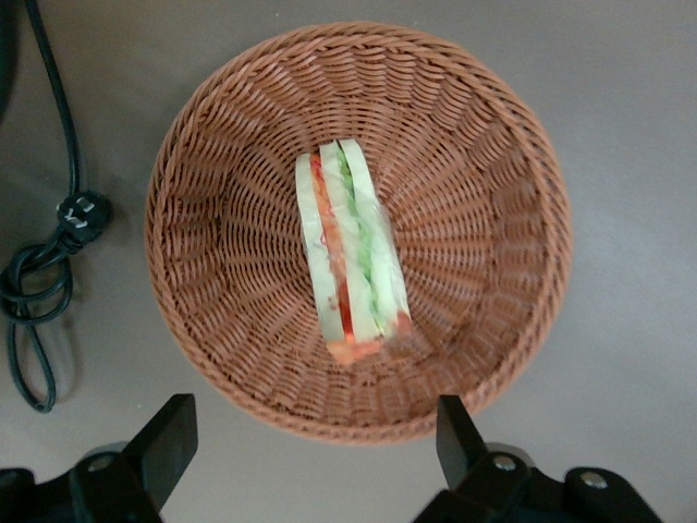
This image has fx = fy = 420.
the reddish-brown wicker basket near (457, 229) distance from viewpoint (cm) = 31.7
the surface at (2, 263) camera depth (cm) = 38.3
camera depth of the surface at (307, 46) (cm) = 26.7
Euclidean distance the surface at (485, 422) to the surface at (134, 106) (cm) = 39.2
